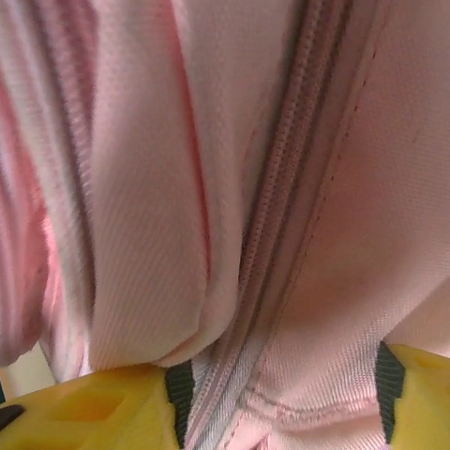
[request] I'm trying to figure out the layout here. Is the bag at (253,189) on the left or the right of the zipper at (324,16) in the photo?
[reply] left
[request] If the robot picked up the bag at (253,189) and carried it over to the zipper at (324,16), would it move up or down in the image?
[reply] up
